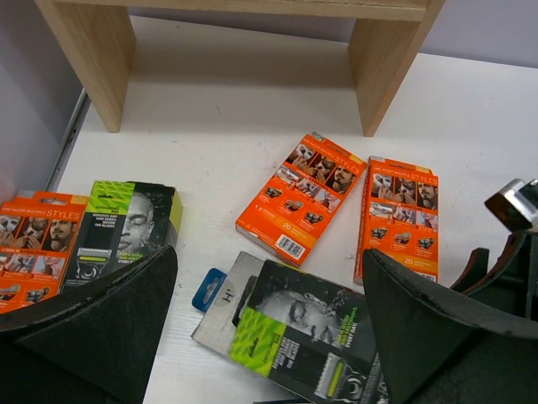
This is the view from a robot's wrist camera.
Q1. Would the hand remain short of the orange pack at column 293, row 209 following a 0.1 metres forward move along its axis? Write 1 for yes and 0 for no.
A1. 1

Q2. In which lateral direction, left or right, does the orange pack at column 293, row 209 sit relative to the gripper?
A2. The orange pack at column 293, row 209? right.

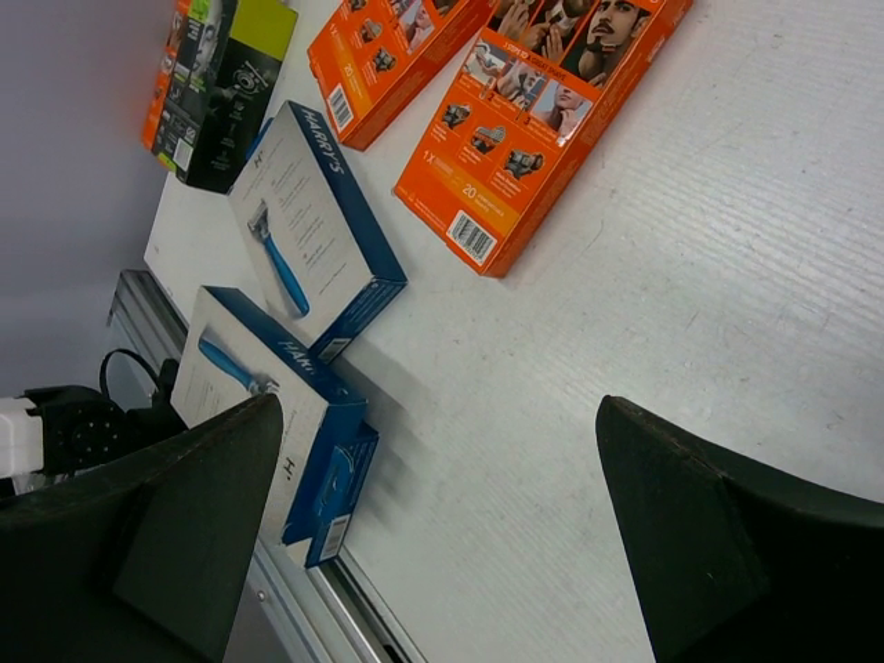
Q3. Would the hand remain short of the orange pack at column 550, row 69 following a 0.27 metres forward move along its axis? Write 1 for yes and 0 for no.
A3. 0

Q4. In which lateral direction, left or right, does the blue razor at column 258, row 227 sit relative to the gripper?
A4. The blue razor at column 258, row 227? left.

